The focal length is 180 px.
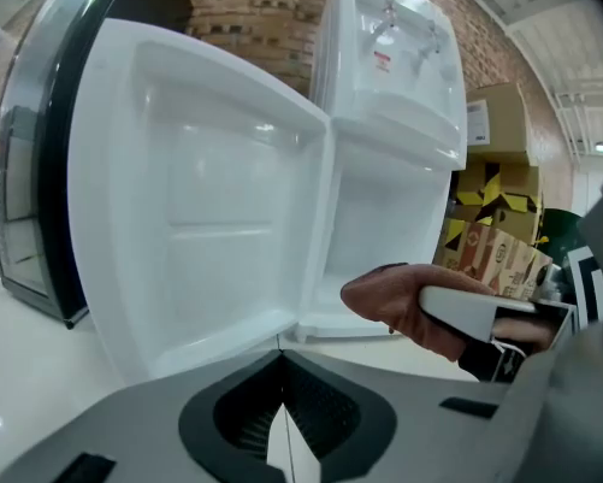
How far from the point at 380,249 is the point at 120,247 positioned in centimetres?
57.6

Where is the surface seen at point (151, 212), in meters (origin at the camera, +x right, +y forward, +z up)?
(-0.132, 0.130, 0.029)

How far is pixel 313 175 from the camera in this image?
26.5 cm

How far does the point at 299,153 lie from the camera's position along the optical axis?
0.258 metres

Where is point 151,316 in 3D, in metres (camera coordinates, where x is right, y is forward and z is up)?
(-0.153, 0.140, -0.074)

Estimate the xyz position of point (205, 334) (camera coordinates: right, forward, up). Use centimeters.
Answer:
(-12.7, 20.2, -12.3)

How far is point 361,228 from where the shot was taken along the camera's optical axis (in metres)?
0.519

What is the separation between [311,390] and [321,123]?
292 millimetres

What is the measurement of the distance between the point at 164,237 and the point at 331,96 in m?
0.301

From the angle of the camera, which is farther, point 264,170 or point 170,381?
point 264,170

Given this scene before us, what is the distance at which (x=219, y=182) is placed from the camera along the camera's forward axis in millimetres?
184

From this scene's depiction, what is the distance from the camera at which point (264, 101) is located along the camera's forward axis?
0.178 meters

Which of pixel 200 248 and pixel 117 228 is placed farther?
pixel 200 248

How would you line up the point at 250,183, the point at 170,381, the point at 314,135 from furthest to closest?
1. the point at 314,135
2. the point at 250,183
3. the point at 170,381

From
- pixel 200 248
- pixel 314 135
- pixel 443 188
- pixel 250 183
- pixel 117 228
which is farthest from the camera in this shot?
pixel 443 188

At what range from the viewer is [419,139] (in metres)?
0.278

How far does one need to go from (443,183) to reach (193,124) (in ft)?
1.517

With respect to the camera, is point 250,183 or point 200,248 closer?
point 200,248

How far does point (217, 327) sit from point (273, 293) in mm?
109

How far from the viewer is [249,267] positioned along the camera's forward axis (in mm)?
246

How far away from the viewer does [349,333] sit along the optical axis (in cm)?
34.0

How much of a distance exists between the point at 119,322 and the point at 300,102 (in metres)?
0.293

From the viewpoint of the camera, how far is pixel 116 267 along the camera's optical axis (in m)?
0.096
